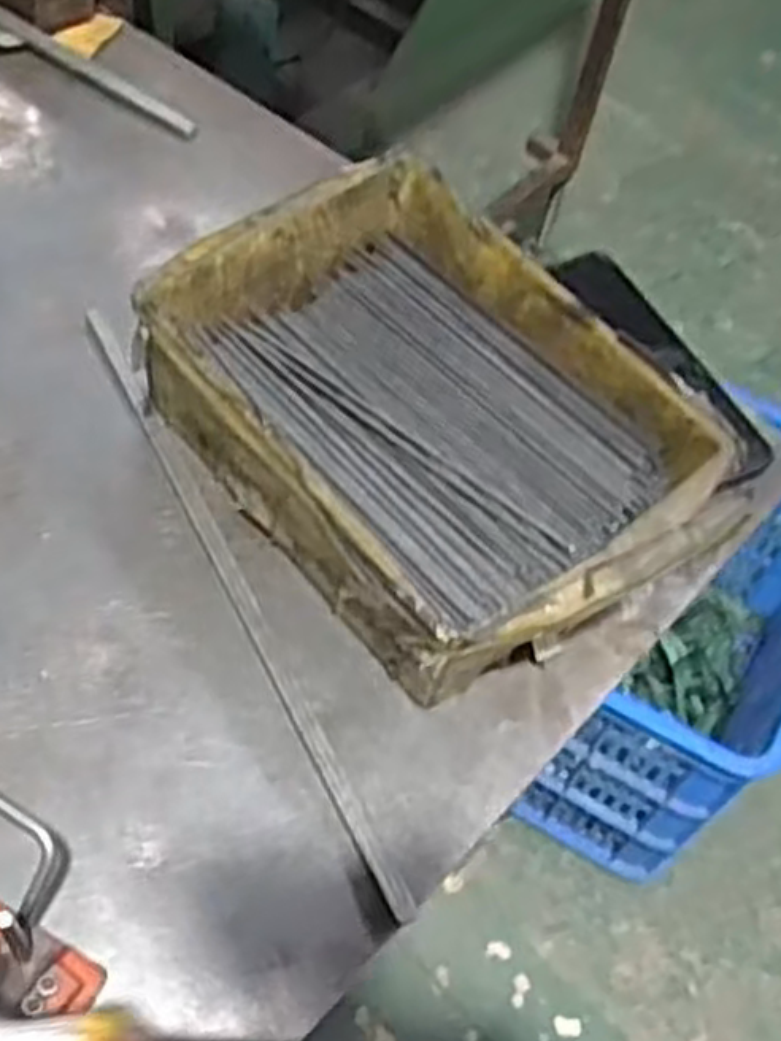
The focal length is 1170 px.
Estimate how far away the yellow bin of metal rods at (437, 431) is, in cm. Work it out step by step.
Endpoints: (242, 219), (599, 619)
True span ≈ 25.8 cm
Span in pixels = √((599 - 242)² + (619 - 219)²) = 536 px
Depth = focal length · true span / span in pixels = 1170 · 25.8 / 536 = 56.3 cm
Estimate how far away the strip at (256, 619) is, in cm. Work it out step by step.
Endpoints: (89, 308), (407, 922)
True span ≈ 33.0 cm
Span in pixels = √((407 - 89)² + (922 - 308)²) = 691 px
Depth = focal length · true span / span in pixels = 1170 · 33.0 / 691 = 55.9 cm
